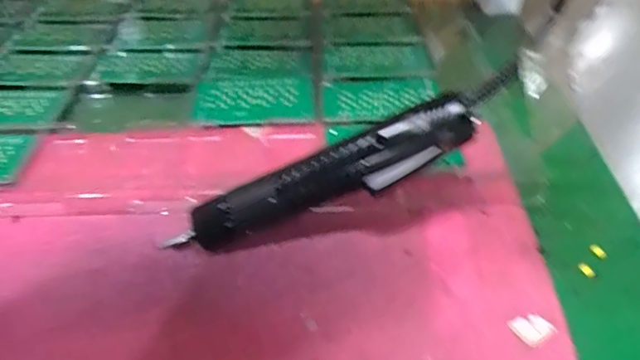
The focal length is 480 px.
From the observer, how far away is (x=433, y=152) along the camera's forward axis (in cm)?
30.5

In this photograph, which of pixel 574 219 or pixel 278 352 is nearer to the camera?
pixel 278 352

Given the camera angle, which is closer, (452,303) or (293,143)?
(452,303)

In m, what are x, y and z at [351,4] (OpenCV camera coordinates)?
(0.037, -0.210, 0.579)

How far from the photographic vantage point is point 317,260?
0.326 meters

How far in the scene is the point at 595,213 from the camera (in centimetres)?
35.4

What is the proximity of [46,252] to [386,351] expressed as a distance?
0.800ft

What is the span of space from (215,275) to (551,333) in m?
0.209

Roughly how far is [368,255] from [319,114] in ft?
0.475

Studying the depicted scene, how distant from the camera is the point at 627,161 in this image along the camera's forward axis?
168.6cm

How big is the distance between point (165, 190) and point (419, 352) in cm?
21.7

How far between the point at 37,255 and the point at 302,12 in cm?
38.5

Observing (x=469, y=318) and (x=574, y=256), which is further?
(x=574, y=256)

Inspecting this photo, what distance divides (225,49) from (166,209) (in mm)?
216

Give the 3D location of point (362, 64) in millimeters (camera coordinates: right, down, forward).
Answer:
(42, -115, 479)

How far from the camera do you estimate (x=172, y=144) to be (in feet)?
1.358

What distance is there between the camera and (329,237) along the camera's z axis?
1.114ft

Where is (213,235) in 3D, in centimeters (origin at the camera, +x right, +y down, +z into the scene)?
(-7.1, 3.7, 32.0)

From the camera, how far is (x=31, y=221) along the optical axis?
1.169ft

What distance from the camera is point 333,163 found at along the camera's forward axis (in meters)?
0.315

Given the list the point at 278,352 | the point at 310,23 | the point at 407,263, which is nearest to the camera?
the point at 278,352

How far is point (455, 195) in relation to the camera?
0.356 meters

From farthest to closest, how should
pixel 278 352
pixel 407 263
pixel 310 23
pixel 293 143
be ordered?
pixel 310 23
pixel 293 143
pixel 407 263
pixel 278 352
